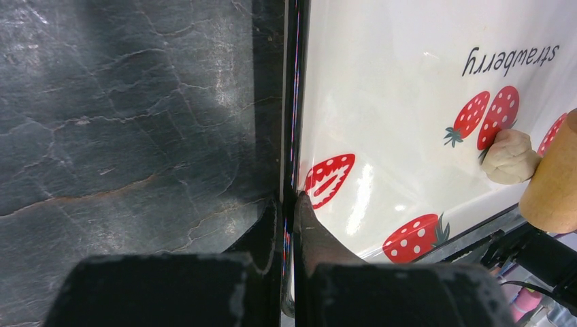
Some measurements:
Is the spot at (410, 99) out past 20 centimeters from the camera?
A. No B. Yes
A
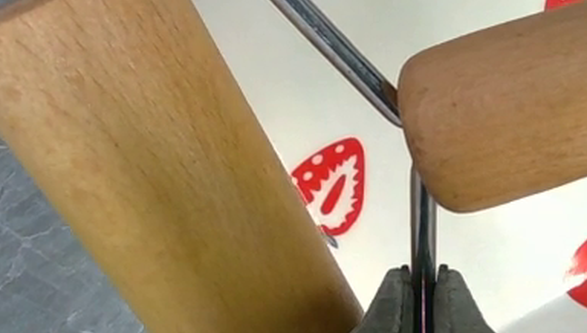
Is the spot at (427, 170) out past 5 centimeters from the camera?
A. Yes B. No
A
